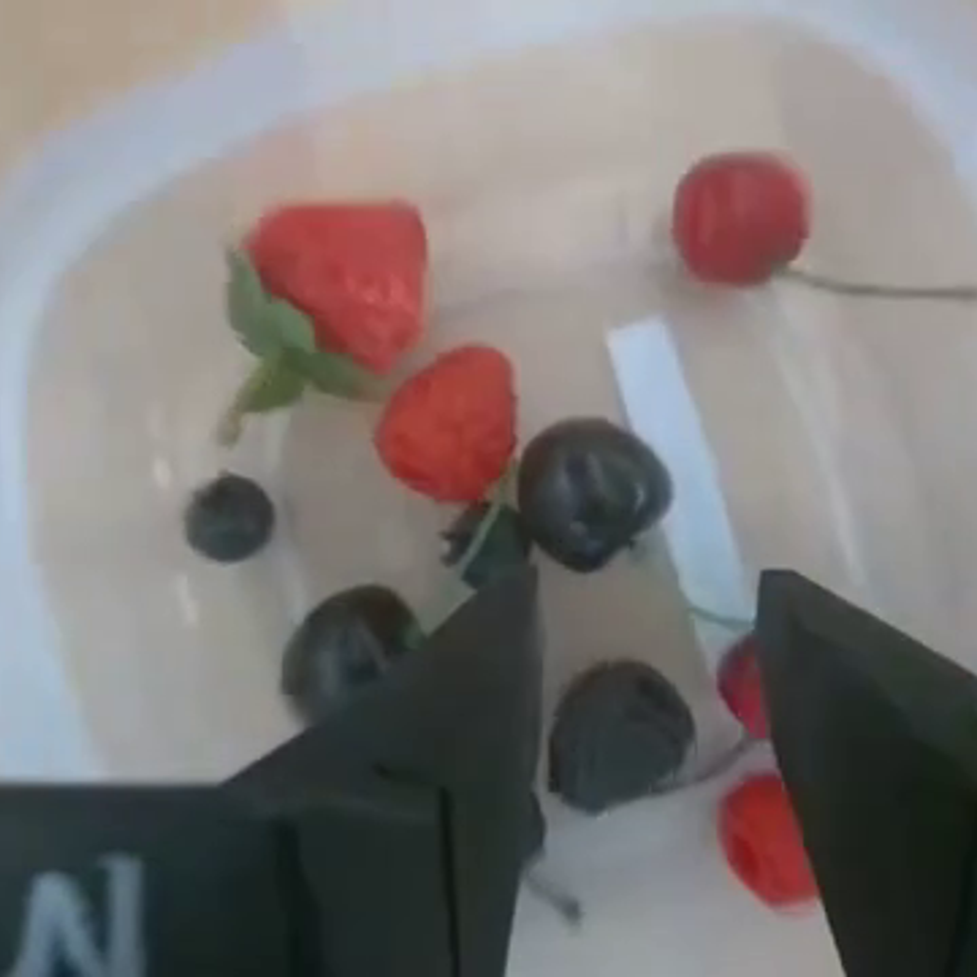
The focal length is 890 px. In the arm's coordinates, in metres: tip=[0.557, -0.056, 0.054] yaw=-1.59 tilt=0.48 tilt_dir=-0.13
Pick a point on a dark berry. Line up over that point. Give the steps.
Dark berry: at (620, 731)
Where the gripper would land: (608, 626)
Gap right in the picture: about 0.001 m
Gap up in the picture: about -0.017 m
Picture right, in the arm's axes = (cos(yaw), sin(yaw)) = (cos(-1.59), sin(-1.59)) = (-0.019, -1.000)
Picture up, in the arm's axes = (-sin(yaw), cos(yaw)) = (1.000, -0.019)
Move = gap right * picture right + gap up * picture up = 0.001 * (-0.019, -1.000) + (-0.017) * (1.000, -0.019) = (-0.017, -0.001) m
Target = tip + move = (0.557, -0.056) + (-0.017, -0.001) = (0.540, -0.057) m
Distance to move = sqrt((-0.017)^2 + (-0.001)^2) = 0.017 m
Lined up to begin with (within 0.02 m)? 0.017 < 0.02, so yes
